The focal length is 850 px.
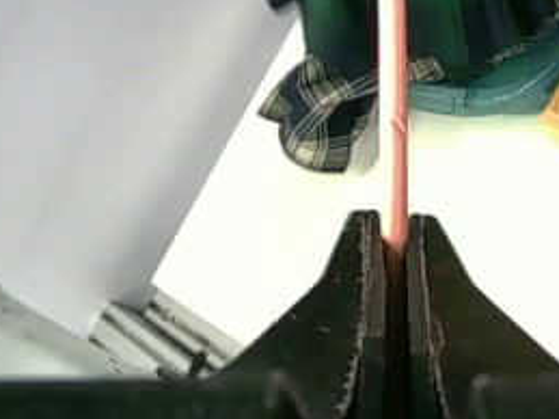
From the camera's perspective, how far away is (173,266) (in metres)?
0.96

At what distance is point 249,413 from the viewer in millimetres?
36

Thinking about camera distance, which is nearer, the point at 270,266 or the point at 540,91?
the point at 540,91

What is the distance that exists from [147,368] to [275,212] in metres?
0.21

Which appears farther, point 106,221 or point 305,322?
point 106,221

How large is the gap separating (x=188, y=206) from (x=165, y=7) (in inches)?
9.46

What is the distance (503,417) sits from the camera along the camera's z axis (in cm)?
3.4

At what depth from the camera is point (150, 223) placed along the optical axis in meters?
1.01

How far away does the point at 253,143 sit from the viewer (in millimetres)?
958

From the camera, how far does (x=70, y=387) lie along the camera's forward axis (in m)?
0.04

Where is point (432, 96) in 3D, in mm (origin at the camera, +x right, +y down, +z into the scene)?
(128, -95, 696)

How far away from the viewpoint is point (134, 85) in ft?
3.10

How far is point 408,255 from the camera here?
0.12 m

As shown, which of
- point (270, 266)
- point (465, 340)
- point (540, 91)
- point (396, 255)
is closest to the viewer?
point (465, 340)

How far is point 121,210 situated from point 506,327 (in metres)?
0.92

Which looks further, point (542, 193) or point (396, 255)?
point (542, 193)

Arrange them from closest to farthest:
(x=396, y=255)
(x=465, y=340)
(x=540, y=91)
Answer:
1. (x=465, y=340)
2. (x=396, y=255)
3. (x=540, y=91)

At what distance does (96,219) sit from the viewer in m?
0.97

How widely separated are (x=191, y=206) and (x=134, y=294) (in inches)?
4.66

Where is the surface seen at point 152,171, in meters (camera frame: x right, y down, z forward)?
(-0.142, -0.045, 0.993)

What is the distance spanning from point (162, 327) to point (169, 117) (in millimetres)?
232

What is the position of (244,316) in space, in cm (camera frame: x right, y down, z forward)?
(-3.1, 10.3, 86.3)

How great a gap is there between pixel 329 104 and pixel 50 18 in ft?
1.05
